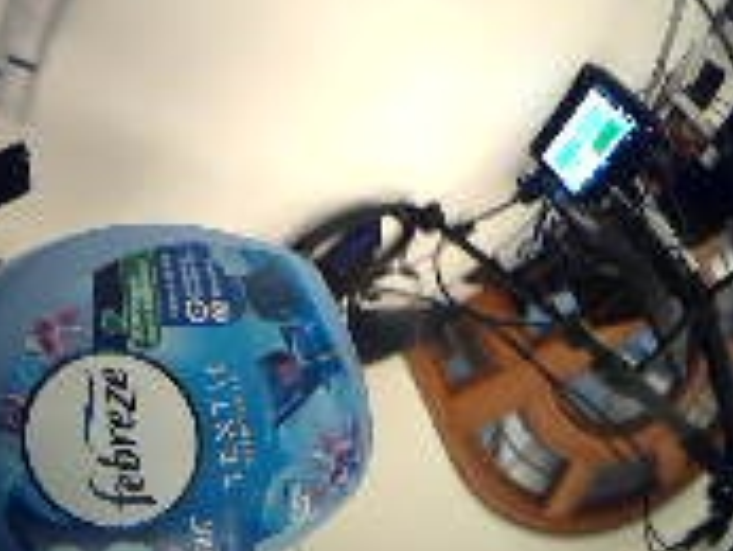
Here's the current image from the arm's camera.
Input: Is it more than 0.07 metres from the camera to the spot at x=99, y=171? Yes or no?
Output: Yes
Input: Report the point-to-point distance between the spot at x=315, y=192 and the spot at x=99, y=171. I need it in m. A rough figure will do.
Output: 0.15 metres
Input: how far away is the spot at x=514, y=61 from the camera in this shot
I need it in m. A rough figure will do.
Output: 0.19 metres
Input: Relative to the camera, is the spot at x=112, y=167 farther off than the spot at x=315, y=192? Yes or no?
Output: No
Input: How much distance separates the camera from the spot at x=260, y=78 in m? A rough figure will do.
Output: 0.14 metres
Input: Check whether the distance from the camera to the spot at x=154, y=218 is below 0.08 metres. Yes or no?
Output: No
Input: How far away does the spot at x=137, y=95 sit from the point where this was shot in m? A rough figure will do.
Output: 0.11 metres
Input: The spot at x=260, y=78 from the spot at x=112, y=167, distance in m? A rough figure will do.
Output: 0.11 metres
